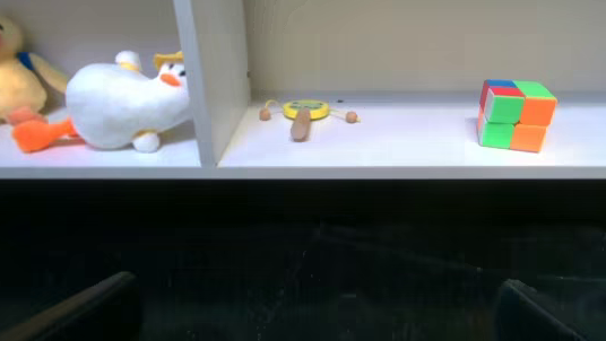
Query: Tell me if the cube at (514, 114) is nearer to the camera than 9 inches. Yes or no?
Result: no
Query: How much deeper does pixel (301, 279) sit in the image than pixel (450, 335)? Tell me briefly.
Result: 2.0 inches.
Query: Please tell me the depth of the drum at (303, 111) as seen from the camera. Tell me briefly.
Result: About 15.6 inches from the camera.
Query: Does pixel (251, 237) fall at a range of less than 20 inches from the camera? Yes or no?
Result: yes
